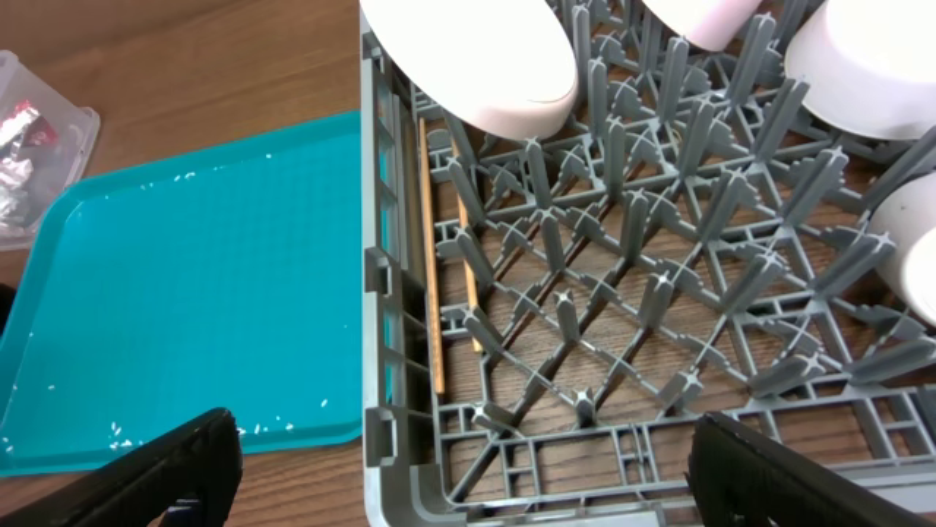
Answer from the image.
Camera view: the grey dish rack at (691, 161) left or right of the gripper? Right
What's the along-axis gap between the gripper tips and the grey dish rack at (691, 161) in centimeters? Around 26.0cm
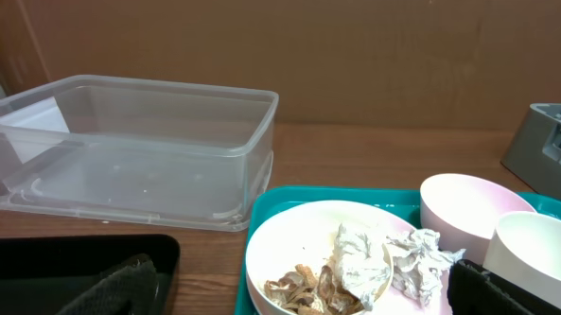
Camera view: the bowl at (465, 202) left or right of the gripper? Right
What's the along-axis gap between the gripper tips and the white tissue at (421, 262) in centimeters? Around 13.0cm
